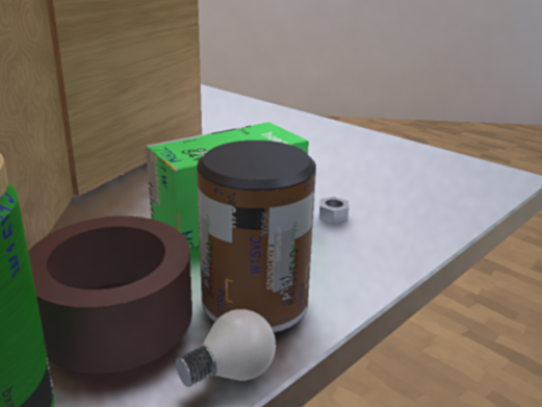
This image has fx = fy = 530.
Measured from the camera, the surface at (x=275, y=177) is 30 cm away.
Relative to the camera, the nut at (x=334, y=209) sits at a depth of 48 cm.
The estimated distance from the nut at (x=334, y=209) to the can at (x=256, y=230) is 18 cm.
In the real scene, the surface at (x=272, y=127) and the bulb at (x=230, y=350) are separated by 25 cm, point to point.
Measured from the camera, the bulb at (x=230, y=350) is 29 cm away.
The distance between the lens and the can at (x=256, y=230) is 31 cm.
Between the surface at (x=272, y=127) and the surface at (x=117, y=388), the one more in the foreground is the surface at (x=117, y=388).
The distance between the camera and the surface at (x=3, y=277) comes out to 22 cm.
